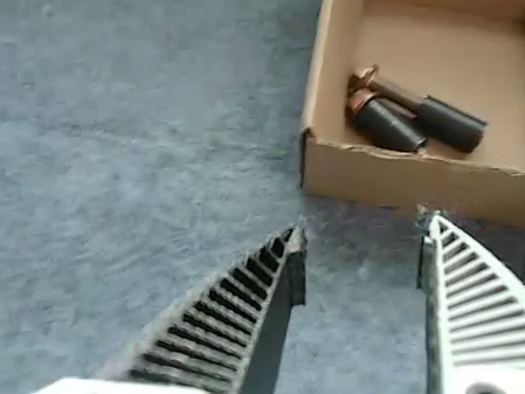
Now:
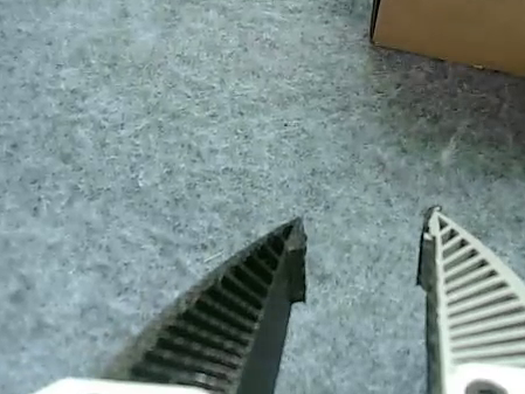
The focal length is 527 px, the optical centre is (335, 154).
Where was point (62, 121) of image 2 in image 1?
[66, 261]
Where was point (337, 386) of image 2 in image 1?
out of view
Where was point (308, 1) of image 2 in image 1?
[254, 163]
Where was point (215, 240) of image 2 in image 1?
hidden
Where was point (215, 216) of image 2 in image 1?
hidden
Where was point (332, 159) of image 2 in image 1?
hidden
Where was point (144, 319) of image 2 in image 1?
out of view
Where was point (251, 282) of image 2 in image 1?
on the gripper
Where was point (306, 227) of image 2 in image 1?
hidden
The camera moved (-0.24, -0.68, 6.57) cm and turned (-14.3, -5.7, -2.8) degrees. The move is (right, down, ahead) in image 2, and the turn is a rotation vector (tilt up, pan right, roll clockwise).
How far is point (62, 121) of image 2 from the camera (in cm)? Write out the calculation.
In image 1: (66, 261)
Lens distortion: small
With the camera's turn undone = (66, 261) rotated by (14.3, 5.7, 2.8) degrees = (131, 115)
Shift in x = 131 − 62 = 69 px
Pixels from centre = 131 − 335 = -204 px
Depth = (focal length × move right − pixels from centre × move ahead) / shift = (527 × (-0.24) − (-204) × 6.57) / 69 = (-126.48 − (-1340.28)) / 69 = 1213.8 / 69 = 17.6 cm
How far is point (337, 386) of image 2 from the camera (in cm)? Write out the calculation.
In image 1: out of view, so can't triangulate
Depth by eye ≈ 15.1 cm
